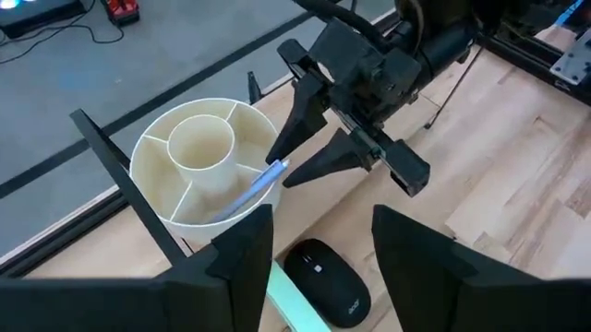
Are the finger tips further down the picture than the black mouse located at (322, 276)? No.
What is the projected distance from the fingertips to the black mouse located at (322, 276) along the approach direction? ~0.199 meters.
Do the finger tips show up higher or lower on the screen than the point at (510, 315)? Higher.
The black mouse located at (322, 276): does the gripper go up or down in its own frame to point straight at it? Down.
